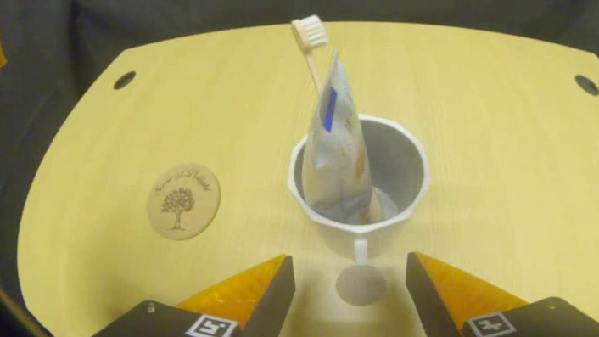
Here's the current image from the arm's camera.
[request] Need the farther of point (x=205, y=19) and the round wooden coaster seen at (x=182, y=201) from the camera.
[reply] Point (x=205, y=19)
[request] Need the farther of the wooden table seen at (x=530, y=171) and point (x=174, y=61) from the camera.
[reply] Point (x=174, y=61)
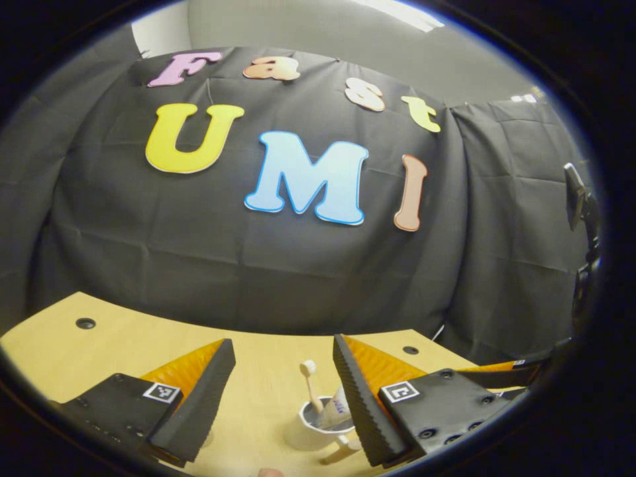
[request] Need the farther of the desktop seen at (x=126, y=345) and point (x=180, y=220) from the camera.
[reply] Point (x=180, y=220)
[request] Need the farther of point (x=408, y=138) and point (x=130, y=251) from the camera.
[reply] Point (x=408, y=138)
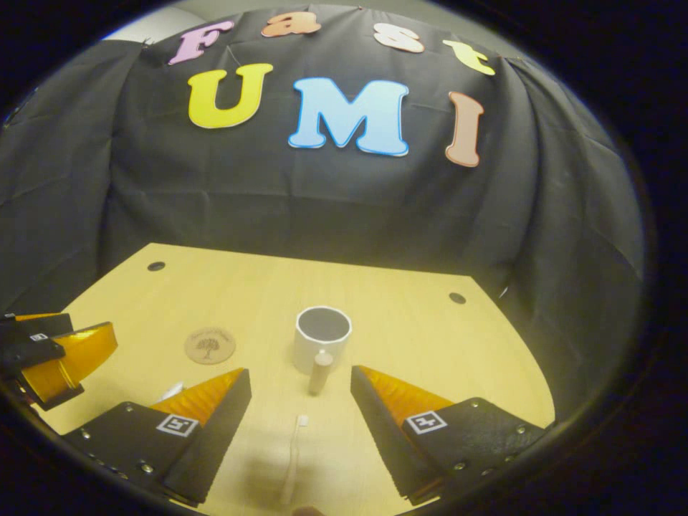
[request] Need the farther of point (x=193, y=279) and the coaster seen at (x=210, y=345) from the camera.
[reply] Point (x=193, y=279)
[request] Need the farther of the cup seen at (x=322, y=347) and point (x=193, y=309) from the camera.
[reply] Point (x=193, y=309)
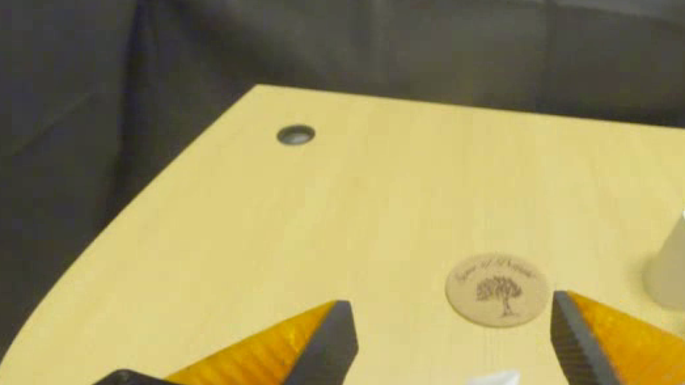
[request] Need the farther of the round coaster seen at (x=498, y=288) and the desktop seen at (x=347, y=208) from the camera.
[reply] The desktop
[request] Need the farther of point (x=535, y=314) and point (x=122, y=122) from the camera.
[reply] Point (x=122, y=122)
